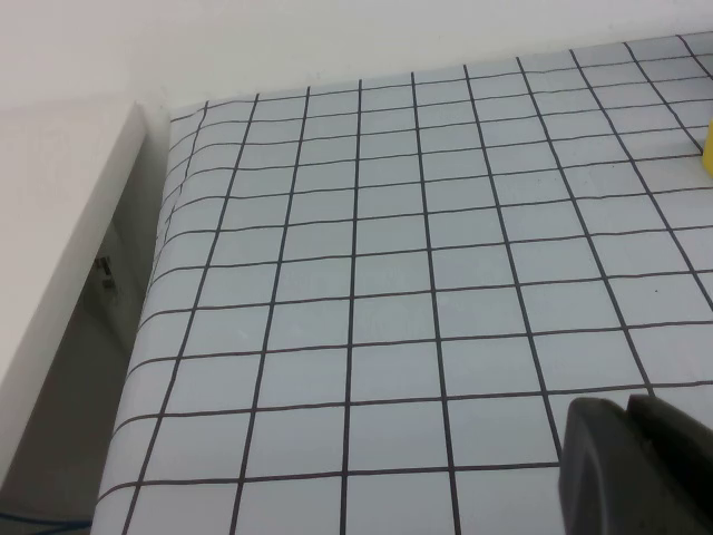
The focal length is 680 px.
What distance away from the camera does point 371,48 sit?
0.633 m

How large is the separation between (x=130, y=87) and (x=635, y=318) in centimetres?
49.4

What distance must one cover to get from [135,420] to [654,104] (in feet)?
1.481

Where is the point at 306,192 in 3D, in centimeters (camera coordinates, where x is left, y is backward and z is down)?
(3.8, -50.2, -6.1)

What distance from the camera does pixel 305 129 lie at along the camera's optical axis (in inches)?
22.80

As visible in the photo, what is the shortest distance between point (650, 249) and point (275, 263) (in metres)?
0.230

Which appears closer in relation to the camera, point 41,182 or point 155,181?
point 41,182

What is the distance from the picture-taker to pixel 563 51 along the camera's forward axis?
0.639 metres

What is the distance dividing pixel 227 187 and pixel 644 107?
1.093 ft

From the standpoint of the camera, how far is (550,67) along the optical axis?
61.7 centimetres

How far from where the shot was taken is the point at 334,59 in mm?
637

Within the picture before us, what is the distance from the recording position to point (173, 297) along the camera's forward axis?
16.78 inches

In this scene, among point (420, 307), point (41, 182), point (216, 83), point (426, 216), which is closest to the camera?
point (420, 307)

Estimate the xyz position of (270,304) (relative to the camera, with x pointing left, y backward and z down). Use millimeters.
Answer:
(53, -407, 18)

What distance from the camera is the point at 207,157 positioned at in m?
0.562

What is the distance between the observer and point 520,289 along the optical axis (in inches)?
15.45

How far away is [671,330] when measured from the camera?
0.354 m

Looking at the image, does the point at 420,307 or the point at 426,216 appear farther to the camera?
the point at 426,216

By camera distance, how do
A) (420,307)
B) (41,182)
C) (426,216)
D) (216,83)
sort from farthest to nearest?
(216,83)
(41,182)
(426,216)
(420,307)

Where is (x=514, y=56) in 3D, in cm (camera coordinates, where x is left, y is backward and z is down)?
(-14.7, -64.3, -20.6)

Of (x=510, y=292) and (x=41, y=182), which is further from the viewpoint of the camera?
(x=41, y=182)

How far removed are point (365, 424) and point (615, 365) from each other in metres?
0.128

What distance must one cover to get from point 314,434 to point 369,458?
0.031 metres
